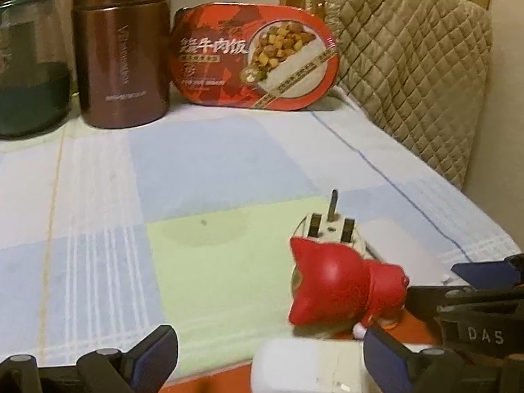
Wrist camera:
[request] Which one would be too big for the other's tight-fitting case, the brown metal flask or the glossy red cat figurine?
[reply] the brown metal flask
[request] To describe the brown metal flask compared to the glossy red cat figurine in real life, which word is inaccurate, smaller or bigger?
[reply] smaller
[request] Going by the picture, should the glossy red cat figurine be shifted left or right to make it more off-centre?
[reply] right
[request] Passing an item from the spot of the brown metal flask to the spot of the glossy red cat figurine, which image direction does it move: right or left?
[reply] right
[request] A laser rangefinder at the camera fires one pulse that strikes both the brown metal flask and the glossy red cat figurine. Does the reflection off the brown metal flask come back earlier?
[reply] no
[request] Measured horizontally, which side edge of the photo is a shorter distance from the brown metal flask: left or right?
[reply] left
